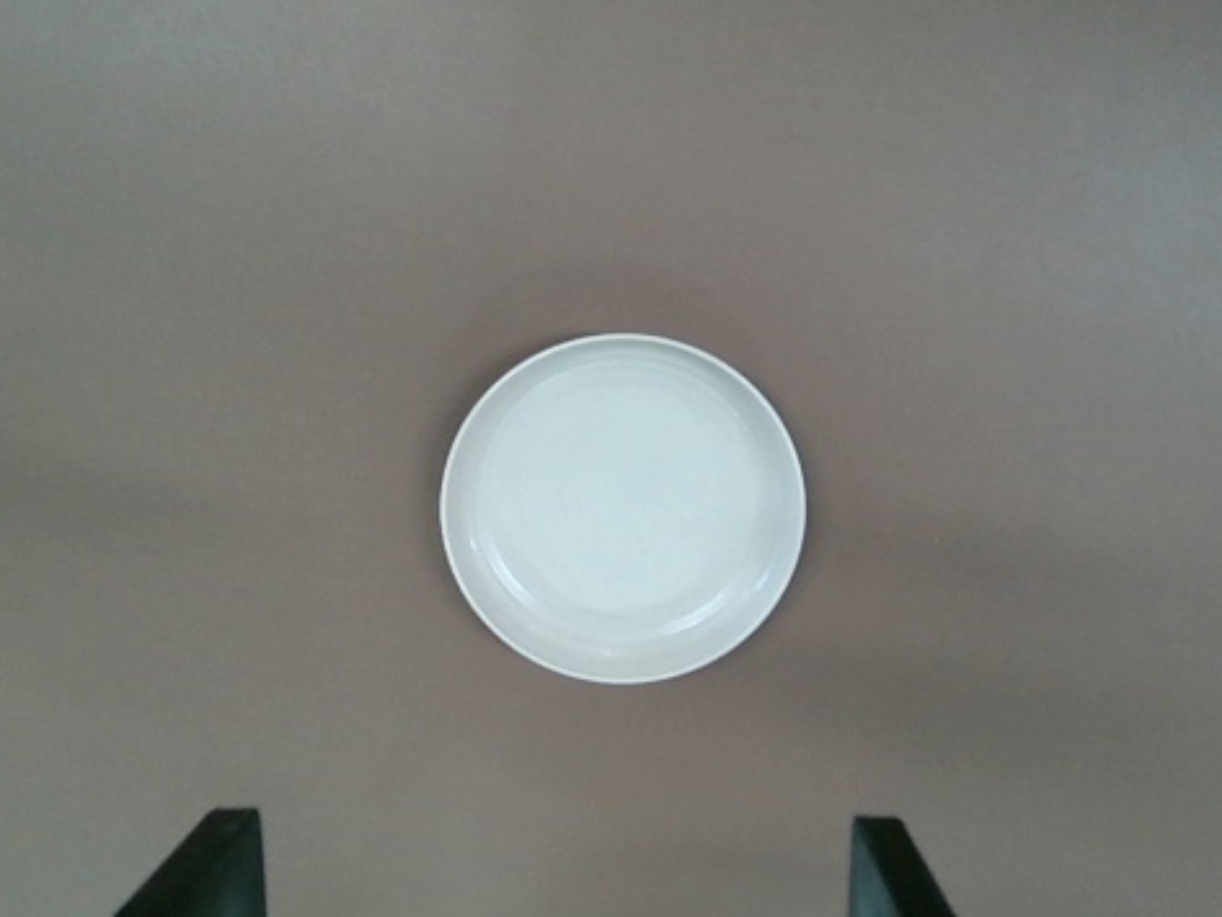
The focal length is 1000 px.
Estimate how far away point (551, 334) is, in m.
0.543
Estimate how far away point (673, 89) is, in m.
0.513
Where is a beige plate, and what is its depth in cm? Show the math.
Pixel: (626, 504)
Edge pixels: (437, 508), (807, 508)
Size in the image = 807 - 437 = 370 px
True size: about 20.2 cm
Distance from the camera = focal length * true size / size in the image = 1000 * 20.2 / 370 = 54.6 cm
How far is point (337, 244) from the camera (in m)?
0.531
